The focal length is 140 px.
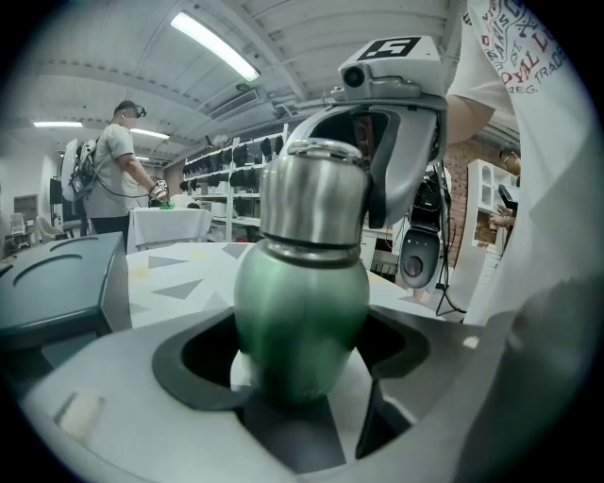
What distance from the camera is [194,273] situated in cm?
22.2

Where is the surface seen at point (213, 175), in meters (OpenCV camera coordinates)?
(-1.622, -1.206, 2.386)

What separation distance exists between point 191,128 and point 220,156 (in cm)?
203.7

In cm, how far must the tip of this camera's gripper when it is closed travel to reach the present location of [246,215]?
268.4

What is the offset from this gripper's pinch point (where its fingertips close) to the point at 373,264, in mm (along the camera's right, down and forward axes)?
(1130, 346, 1873)

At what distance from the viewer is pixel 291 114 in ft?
6.65

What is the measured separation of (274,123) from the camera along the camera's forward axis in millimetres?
2322

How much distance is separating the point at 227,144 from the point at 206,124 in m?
1.29

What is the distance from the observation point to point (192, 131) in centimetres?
284.9

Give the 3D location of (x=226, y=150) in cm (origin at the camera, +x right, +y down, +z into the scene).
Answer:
(-126.7, -157.5, 215.5)

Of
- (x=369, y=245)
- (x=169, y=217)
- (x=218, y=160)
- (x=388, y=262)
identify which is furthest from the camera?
(x=218, y=160)

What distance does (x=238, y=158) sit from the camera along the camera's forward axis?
2054 millimetres

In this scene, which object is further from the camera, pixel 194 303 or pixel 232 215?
pixel 232 215

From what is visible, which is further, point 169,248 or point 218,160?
point 218,160

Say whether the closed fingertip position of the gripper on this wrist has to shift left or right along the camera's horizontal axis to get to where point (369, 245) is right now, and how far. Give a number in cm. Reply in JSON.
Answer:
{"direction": "right", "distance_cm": 82.9}

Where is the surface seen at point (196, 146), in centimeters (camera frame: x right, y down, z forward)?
(-317.9, -289.0, 345.4)

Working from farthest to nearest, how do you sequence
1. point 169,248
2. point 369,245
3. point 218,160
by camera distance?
1. point 218,160
2. point 369,245
3. point 169,248

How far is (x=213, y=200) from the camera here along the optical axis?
8.649 ft

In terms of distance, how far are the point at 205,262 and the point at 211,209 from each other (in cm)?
276.1

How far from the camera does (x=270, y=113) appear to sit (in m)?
2.09

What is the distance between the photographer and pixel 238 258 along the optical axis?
32.1 cm

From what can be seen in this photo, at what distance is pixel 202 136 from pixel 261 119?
2374 mm

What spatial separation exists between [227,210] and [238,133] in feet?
6.71

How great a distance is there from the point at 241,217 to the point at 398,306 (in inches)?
103.67

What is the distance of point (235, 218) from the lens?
237.5cm

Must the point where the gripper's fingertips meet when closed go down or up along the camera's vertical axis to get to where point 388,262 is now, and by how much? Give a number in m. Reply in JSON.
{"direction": "down", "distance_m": 0.314}

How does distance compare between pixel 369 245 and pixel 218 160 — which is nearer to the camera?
pixel 369 245
